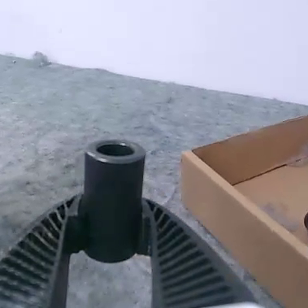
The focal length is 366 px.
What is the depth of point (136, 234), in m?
0.121
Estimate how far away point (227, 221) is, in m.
0.207
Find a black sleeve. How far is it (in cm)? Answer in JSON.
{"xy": [112, 197], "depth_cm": 11.2}
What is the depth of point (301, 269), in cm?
16.3
